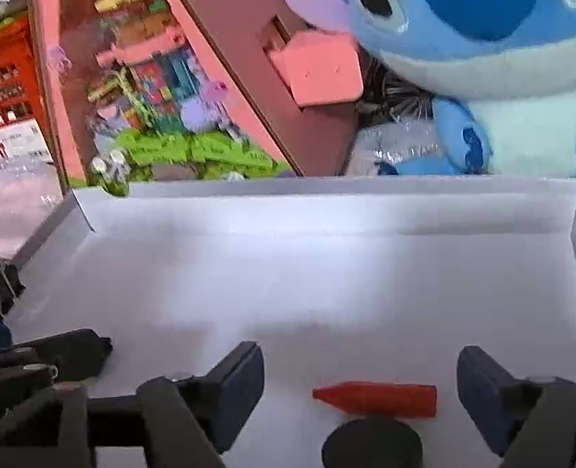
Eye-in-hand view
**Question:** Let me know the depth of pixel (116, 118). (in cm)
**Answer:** 29.8 centimeters

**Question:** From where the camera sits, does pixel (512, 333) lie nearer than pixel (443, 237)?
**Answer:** Yes

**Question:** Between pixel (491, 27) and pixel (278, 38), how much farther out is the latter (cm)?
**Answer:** 8.9 centimeters

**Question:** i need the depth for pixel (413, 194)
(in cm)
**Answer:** 23.8 centimeters

